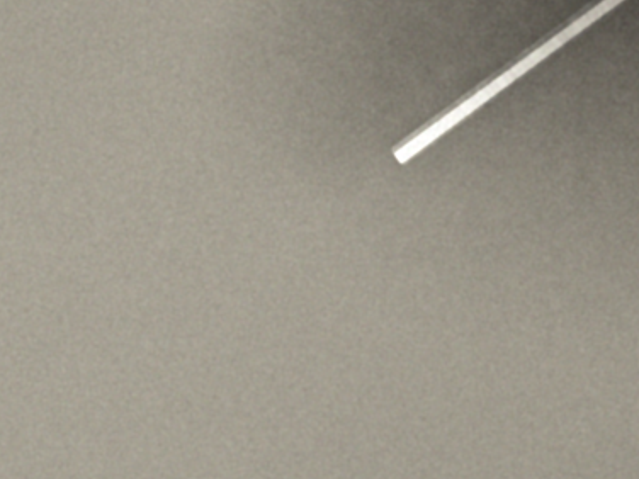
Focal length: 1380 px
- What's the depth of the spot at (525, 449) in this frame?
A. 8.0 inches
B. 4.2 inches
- A
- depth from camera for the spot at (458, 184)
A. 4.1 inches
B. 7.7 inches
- B
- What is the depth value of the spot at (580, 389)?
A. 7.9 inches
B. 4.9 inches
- A
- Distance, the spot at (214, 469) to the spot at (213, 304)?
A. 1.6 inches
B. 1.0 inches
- B
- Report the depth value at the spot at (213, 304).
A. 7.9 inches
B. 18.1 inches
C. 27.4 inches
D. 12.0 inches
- A
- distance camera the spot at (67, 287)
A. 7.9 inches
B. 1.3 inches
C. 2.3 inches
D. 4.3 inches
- A
